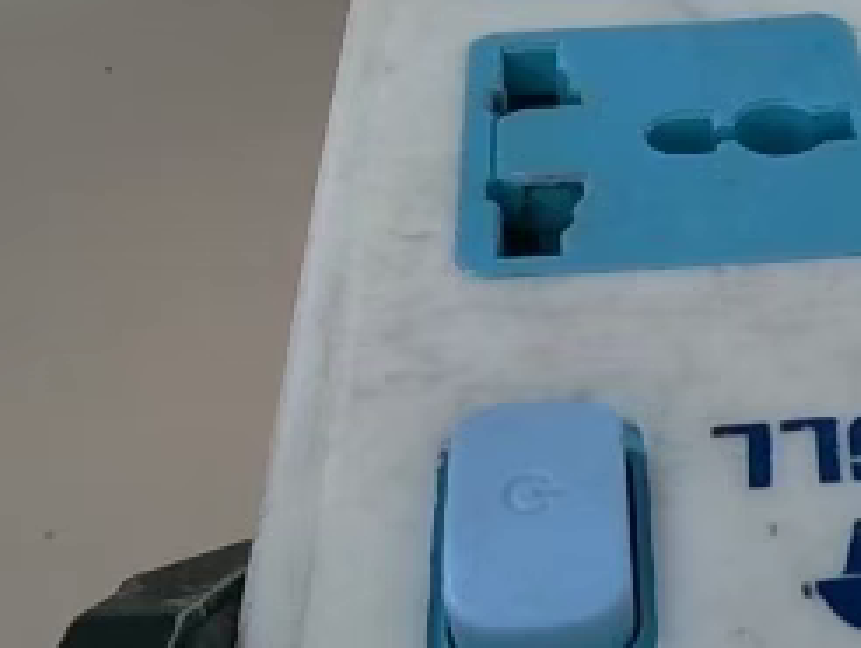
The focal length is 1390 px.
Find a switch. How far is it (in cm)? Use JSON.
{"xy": [533, 537], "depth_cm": 7.5}
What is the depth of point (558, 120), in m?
0.108
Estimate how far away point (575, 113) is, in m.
0.108
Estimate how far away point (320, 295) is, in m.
0.097
